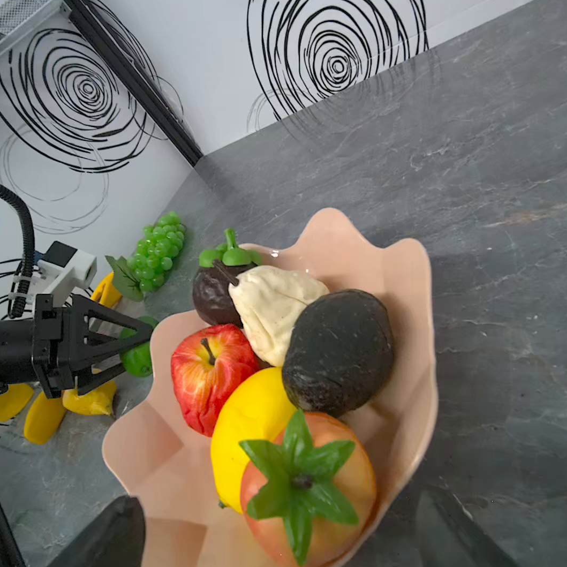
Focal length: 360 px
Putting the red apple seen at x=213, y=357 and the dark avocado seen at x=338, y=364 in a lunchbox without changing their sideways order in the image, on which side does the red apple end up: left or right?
Left.
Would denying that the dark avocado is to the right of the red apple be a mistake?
Yes.
